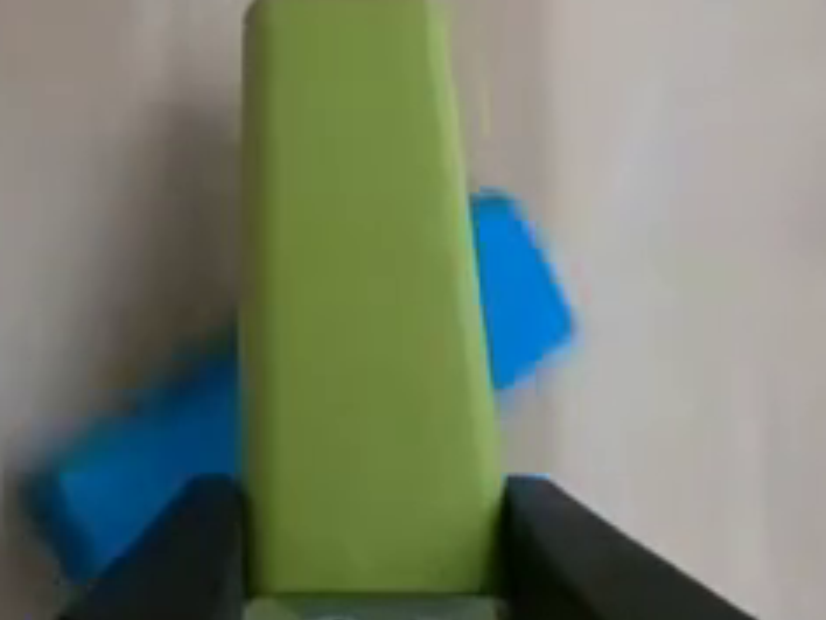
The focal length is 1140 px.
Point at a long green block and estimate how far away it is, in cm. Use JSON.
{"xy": [358, 288], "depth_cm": 11.2}
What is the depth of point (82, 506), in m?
0.125
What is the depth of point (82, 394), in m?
0.139
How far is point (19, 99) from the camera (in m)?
0.140
